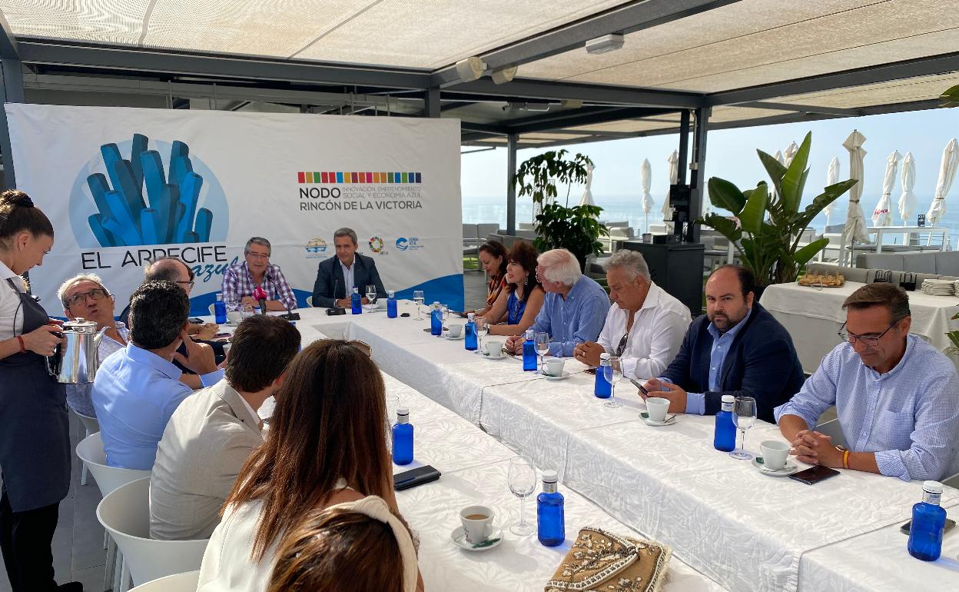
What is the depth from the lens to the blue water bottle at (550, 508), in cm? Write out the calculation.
Edges: (549, 469), (551, 547)
True size parallel to the image plane ≈ 19.5 cm
Apparent size = √((551 - 549)² + (547 - 469)²) = 78 px
Focal length ≈ 640 px
Distance from the camera = focal length × true size / apparent size = 640 × 19.5 / 78 = 160.0 cm
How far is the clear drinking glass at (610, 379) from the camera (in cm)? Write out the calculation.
Edges: (604, 352), (616, 406)
True size parallel to the image plane ≈ 23.6 cm
Apparent size = √((616 - 604)² + (406 - 352)²) = 55 px
Distance from the camera = focal length × true size / apparent size = 640 × 23.6 / 55 = 274.6 cm
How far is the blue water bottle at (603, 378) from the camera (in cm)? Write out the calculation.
Edges: (605, 352), (603, 399)
True size parallel to the image plane ≈ 20.1 cm
Apparent size = √((605 - 603)² + (399 - 352)²) = 47 px
Distance from the camera = focal length × true size / apparent size = 640 × 20.1 / 47 = 273.7 cm
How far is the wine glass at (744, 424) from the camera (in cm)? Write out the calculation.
Edges: (745, 396), (742, 460)
True size parallel to the image plane ≈ 20.8 cm
Apparent size = √((745 - 742)² + (460 - 396)²) = 64 px
Distance from the camera = focal length × true size / apparent size = 640 × 20.8 / 64 = 208.0 cm
